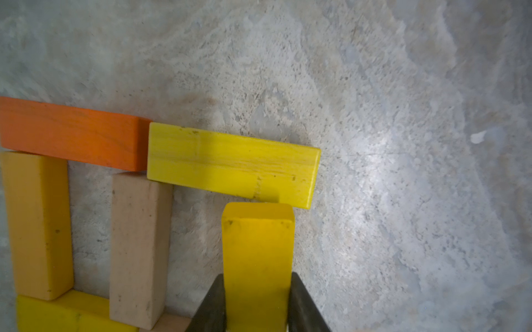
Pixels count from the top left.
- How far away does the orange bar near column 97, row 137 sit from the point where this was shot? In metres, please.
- The orange bar near column 97, row 137 has a depth from the camera of 0.099 metres.
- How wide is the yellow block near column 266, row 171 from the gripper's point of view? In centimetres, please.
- To fit around the yellow block near column 266, row 171, the fingers should spread 2.8 centimetres.
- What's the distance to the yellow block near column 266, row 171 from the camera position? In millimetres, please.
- The yellow block near column 266, row 171 has a depth from the camera of 90 millimetres.
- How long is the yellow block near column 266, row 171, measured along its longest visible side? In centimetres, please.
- Measured end to end, the yellow block near column 266, row 171 is approximately 8.5 centimetres.
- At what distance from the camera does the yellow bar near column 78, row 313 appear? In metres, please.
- From the lens, the yellow bar near column 78, row 313 is about 0.119 metres away.
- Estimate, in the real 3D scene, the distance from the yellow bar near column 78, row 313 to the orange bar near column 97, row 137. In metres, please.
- The real-world distance between the yellow bar near column 78, row 313 and the orange bar near column 97, row 137 is approximately 0.108 metres.
